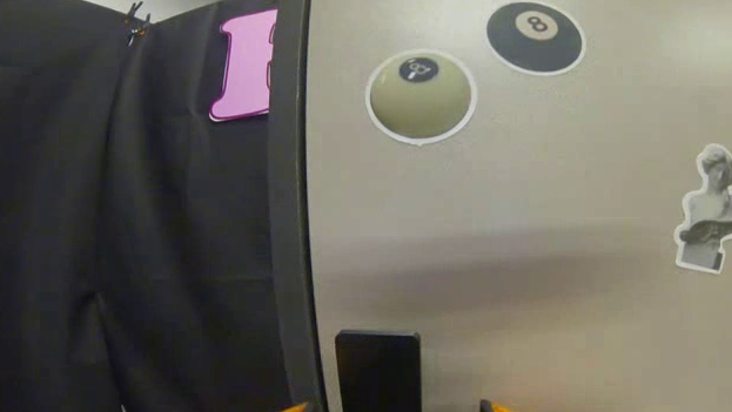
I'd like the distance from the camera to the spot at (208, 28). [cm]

81.4 centimeters

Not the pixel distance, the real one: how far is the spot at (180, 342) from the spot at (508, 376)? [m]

0.750 meters

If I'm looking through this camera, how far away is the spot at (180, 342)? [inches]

26.7 inches

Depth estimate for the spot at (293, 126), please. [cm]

16.4 centimeters

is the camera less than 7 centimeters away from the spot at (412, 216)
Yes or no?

no

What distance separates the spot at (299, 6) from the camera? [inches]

6.7 inches

